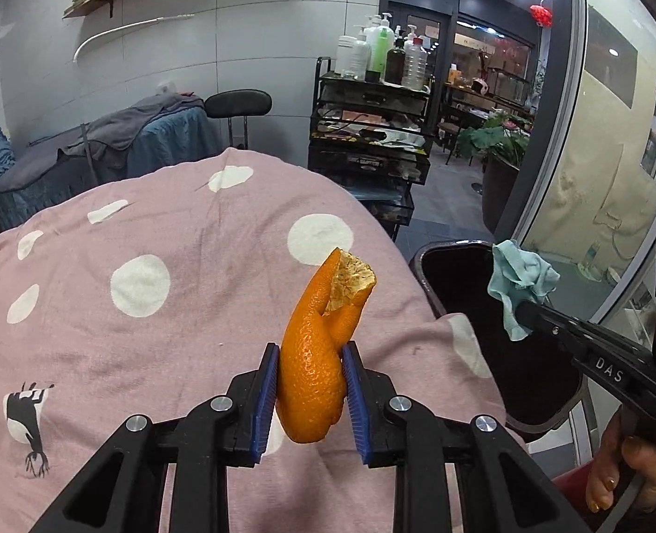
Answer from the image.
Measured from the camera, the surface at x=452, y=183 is 2.627 m away.
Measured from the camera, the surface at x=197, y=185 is 0.353 m away.
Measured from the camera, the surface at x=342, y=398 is 0.102 m away.
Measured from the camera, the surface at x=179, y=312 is 0.250 m away.
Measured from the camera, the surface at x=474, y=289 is 0.465 m away.
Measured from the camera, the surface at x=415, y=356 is 0.188 m away.
